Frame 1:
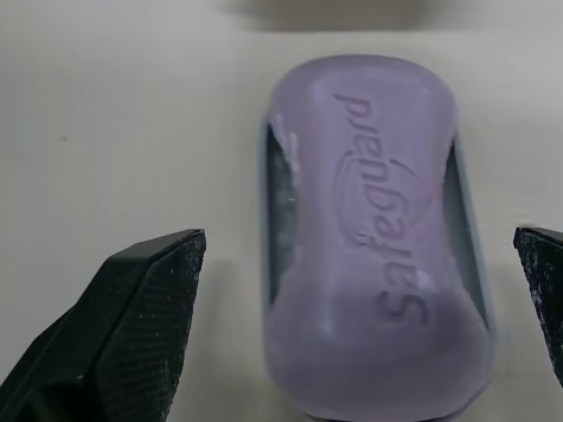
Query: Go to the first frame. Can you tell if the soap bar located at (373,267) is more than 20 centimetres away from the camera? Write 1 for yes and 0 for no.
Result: 0
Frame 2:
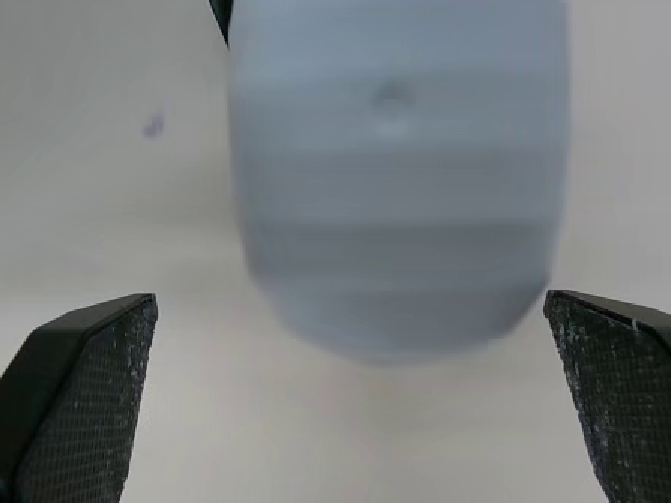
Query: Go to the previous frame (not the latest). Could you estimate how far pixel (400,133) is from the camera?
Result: 10.5 centimetres
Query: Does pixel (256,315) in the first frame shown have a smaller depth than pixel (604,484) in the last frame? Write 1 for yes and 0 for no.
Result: 0
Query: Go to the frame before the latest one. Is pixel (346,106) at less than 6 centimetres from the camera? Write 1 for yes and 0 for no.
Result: 0
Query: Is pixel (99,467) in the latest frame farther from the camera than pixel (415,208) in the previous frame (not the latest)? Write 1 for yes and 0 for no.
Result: 0
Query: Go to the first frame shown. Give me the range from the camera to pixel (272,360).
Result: 9.5 centimetres
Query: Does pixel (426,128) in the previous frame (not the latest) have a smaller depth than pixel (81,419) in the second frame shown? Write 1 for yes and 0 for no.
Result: 0
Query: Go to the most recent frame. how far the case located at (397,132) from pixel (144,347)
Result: 5.3 centimetres
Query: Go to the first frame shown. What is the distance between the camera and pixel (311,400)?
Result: 8.9 centimetres
